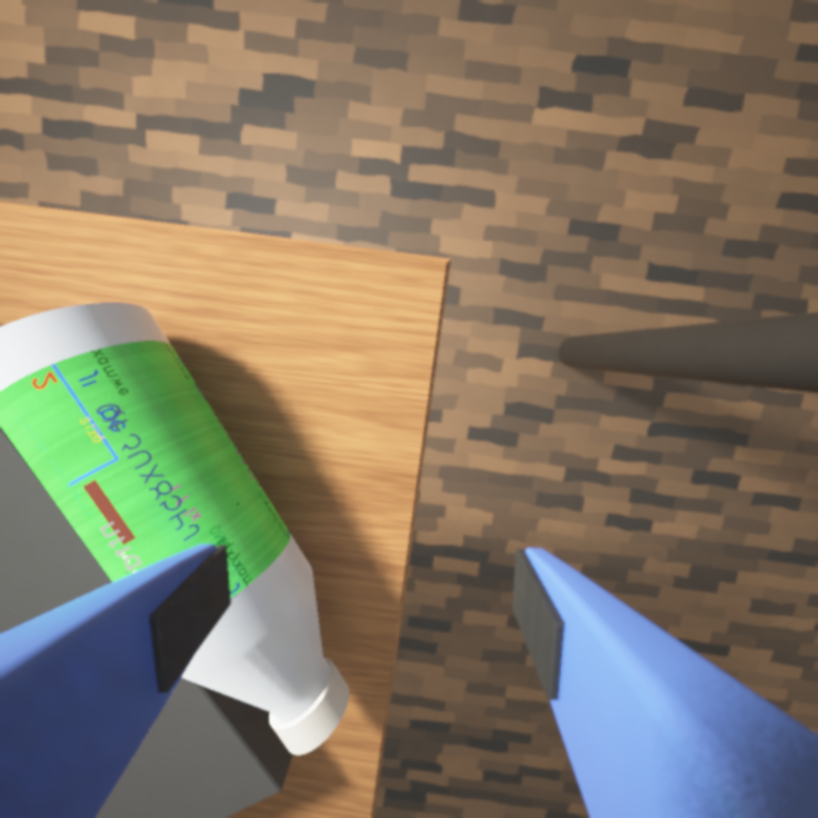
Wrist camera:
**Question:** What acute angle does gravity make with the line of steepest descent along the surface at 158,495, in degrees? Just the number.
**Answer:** 56

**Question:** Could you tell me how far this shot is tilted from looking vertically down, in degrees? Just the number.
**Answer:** 9

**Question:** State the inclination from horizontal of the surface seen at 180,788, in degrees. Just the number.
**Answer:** 0

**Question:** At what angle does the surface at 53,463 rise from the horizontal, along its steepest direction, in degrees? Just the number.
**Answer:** 9

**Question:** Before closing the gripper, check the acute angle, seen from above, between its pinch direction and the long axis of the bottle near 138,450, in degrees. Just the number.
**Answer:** 61

